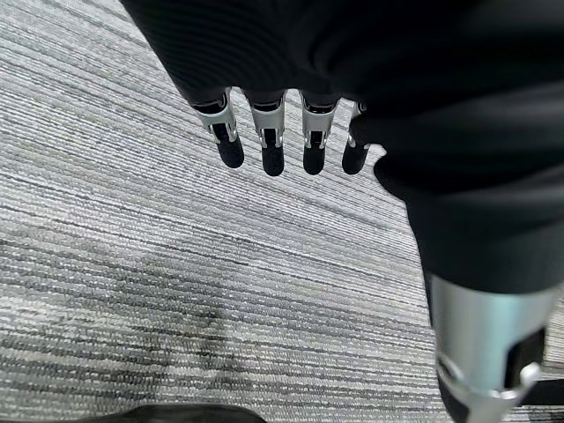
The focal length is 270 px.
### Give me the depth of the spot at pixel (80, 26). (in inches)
about 12.3 inches

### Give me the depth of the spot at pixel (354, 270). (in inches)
about 14.0 inches

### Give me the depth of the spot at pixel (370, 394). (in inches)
about 11.6 inches

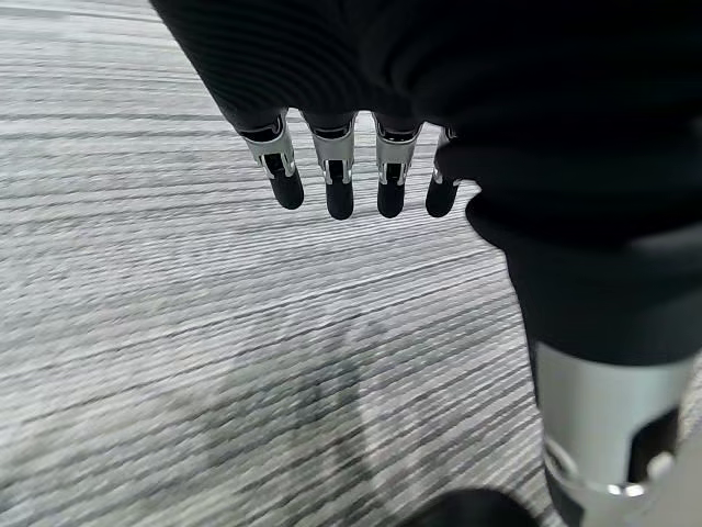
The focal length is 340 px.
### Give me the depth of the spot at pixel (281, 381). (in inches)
about 8.4 inches

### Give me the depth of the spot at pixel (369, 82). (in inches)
about 3.0 inches

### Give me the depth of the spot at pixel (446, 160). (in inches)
about 3.1 inches

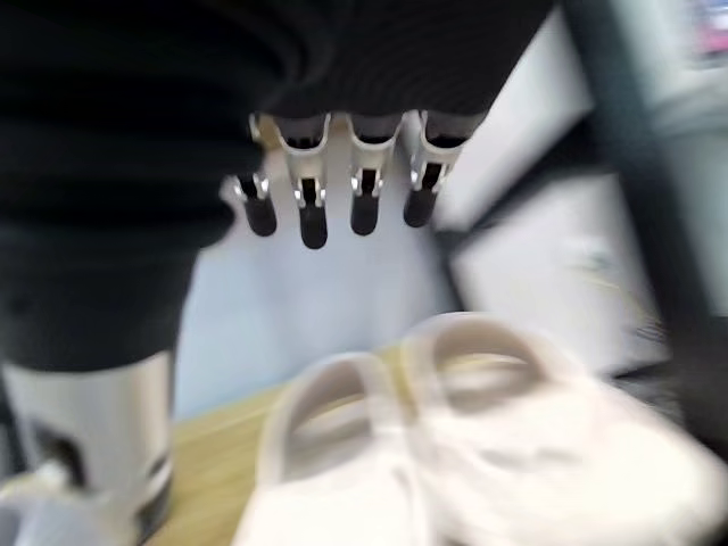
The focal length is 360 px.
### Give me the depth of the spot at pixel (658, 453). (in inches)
about 6.2 inches

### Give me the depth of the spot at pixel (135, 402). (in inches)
about 2.9 inches

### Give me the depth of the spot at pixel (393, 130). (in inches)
about 5.1 inches

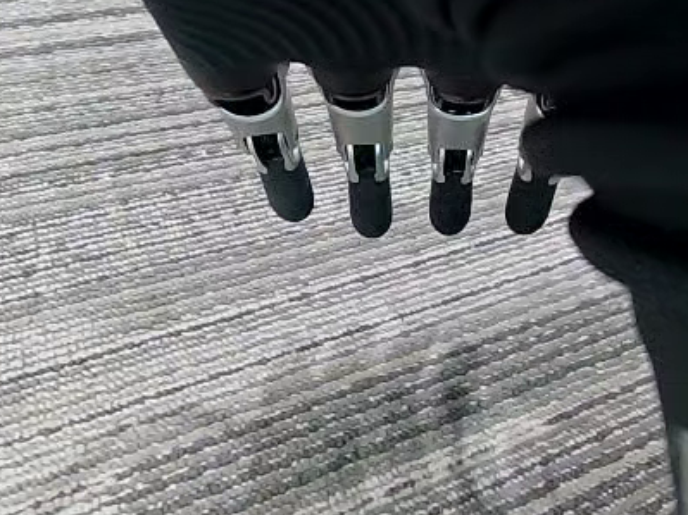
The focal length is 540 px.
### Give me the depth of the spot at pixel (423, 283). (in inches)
about 10.1 inches

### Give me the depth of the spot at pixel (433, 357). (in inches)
about 9.0 inches

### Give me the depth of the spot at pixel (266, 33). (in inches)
about 3.5 inches

